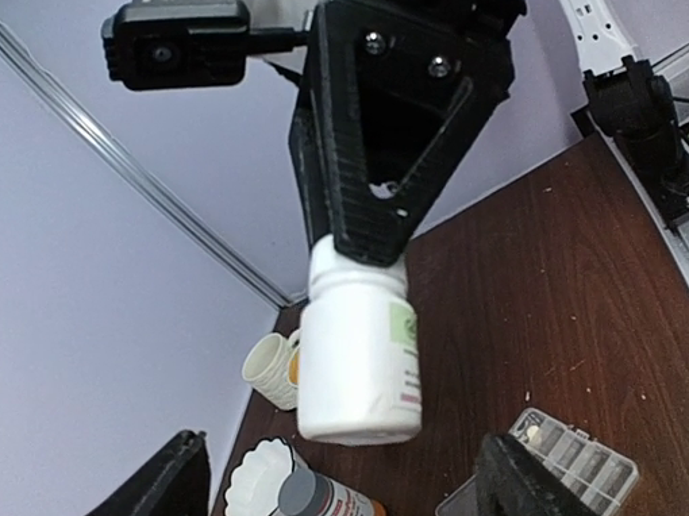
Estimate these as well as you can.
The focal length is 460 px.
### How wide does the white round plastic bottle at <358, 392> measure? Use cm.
about 2.7 centimeters

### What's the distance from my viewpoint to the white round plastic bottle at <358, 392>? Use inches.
about 3.6 inches

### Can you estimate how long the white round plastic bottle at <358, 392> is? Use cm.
about 4.3 centimeters

